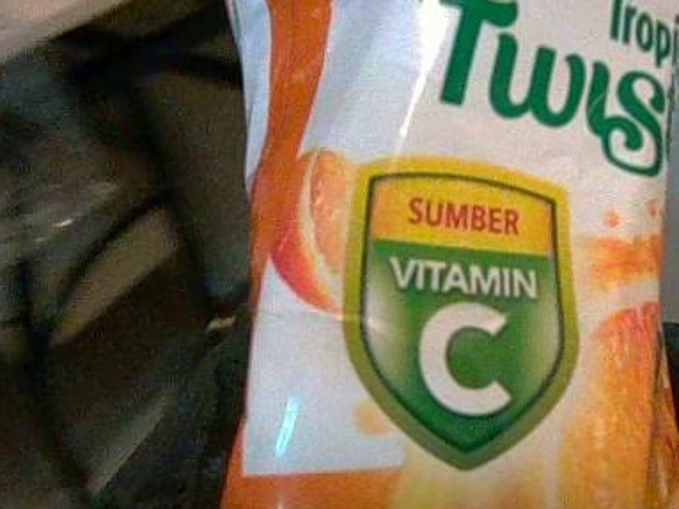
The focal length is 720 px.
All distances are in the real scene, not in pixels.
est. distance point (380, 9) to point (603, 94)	0.022 metres
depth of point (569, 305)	0.063 metres
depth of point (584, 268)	0.064 metres
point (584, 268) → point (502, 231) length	0.008 metres
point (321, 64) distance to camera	0.070 metres
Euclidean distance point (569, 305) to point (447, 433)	0.016 metres
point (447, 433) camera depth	0.060 metres
